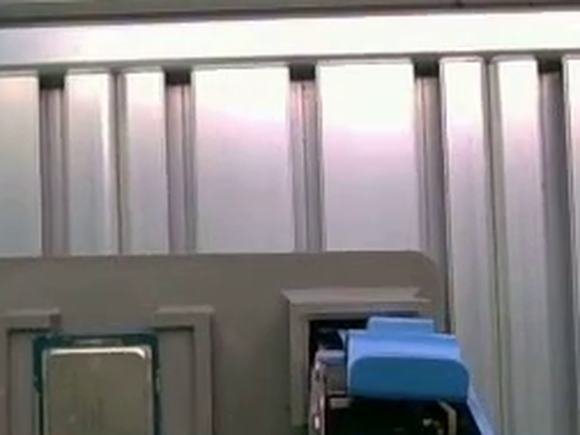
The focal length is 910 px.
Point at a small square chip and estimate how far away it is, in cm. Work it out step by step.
Location: (93, 380)
Edge pixels: (37, 399), (155, 399)
Size in the image = 155 - 37 = 118 px
Physical size ~ 3.4 cm
Depth = focal length * physical size / size in the image = 910 * 3.4 / 118 = 26.2 cm
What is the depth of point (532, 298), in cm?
28.9
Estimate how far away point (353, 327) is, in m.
0.26
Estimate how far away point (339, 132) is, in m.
0.29
